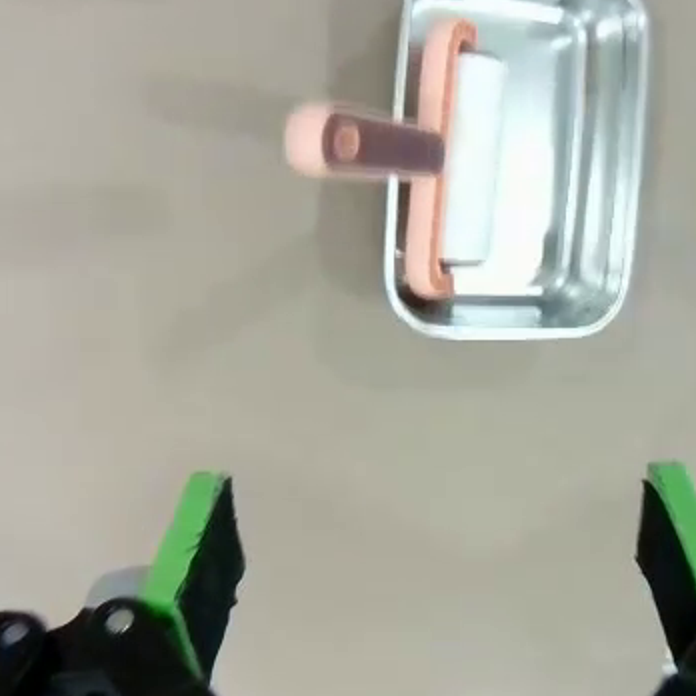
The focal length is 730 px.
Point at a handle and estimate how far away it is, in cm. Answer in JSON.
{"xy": [331, 139], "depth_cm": 23.4}
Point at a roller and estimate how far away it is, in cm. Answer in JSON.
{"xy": [445, 153], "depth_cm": 32.7}
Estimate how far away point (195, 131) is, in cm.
35.8
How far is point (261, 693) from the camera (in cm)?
42.2
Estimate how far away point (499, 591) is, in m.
0.447
